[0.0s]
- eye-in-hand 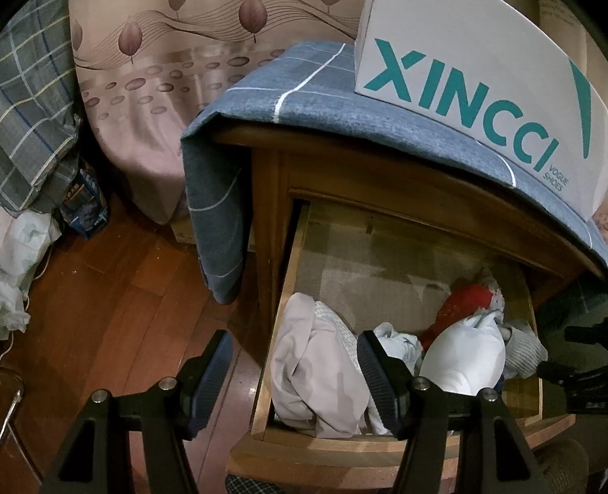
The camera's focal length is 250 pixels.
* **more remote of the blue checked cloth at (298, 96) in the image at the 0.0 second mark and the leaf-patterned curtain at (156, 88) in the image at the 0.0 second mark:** The leaf-patterned curtain.
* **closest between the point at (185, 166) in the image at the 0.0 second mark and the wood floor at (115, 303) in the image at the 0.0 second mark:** The point at (185, 166) in the image at the 0.0 second mark.
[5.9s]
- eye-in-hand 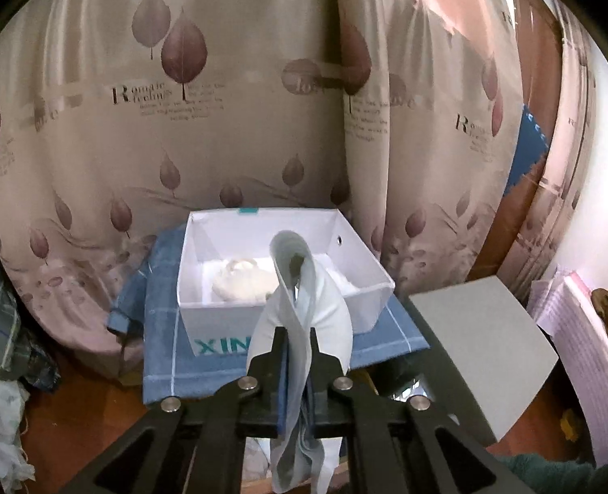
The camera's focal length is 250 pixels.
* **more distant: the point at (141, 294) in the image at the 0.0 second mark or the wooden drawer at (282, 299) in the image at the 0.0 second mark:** The point at (141, 294) in the image at the 0.0 second mark.
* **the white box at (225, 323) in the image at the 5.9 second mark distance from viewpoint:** 0.280 m.
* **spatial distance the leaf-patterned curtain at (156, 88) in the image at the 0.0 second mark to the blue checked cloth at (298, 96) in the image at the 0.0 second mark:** 0.483 m.
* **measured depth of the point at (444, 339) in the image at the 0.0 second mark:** 0.192 m.
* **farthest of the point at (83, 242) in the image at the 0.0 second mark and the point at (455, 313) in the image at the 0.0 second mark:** The point at (83, 242) in the image at the 0.0 second mark.
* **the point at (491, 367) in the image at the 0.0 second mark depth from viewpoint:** 0.146 m.
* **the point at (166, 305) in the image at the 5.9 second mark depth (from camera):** 0.367 m.
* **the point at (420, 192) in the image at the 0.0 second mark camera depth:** 0.166 m.
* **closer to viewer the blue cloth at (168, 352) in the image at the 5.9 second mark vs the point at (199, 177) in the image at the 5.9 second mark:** The blue cloth at (168, 352) in the image at the 5.9 second mark.
